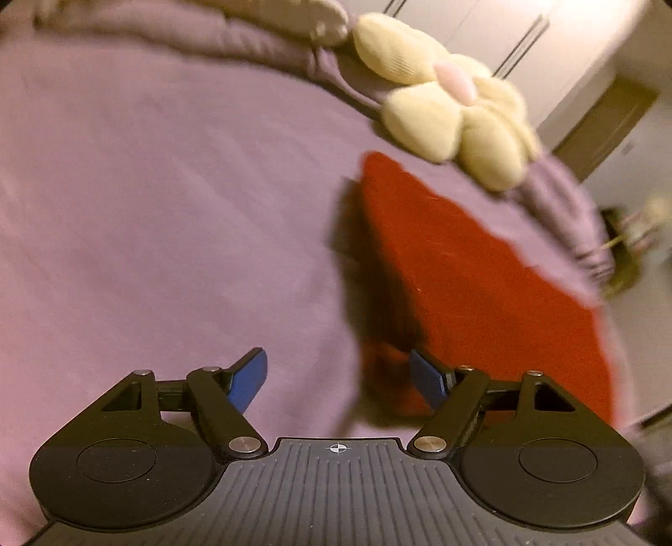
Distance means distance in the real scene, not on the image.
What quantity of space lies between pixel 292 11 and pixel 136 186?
1.508ft

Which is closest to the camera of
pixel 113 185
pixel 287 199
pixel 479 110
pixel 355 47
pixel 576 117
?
pixel 113 185

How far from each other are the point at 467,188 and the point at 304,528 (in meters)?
0.60

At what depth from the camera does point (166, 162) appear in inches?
9.38

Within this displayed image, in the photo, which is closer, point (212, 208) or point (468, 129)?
point (212, 208)

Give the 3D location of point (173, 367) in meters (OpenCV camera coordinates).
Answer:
(-0.090, 0.049, 0.152)

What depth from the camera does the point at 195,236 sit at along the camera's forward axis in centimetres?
21.0

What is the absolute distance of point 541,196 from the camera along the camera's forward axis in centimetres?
61.4

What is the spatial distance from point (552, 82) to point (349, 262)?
2240 mm

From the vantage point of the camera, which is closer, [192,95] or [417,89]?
[192,95]

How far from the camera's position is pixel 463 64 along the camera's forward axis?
0.64 meters

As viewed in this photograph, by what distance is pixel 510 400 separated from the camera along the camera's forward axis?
83mm

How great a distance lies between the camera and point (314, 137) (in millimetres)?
384

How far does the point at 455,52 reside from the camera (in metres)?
1.52

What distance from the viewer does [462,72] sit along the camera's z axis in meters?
0.59

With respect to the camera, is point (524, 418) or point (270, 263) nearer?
point (524, 418)

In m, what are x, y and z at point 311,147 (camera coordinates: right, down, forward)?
(-0.031, -0.160, 0.363)

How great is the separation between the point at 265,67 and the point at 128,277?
0.50 metres

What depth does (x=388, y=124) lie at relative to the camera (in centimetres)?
50.1

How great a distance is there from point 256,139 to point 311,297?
0.21 metres

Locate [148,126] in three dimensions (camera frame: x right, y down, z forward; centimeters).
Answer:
(-19.5, -15.8, 25.5)

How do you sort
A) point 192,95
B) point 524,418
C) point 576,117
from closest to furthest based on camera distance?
point 524,418, point 192,95, point 576,117

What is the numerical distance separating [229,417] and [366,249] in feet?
0.77
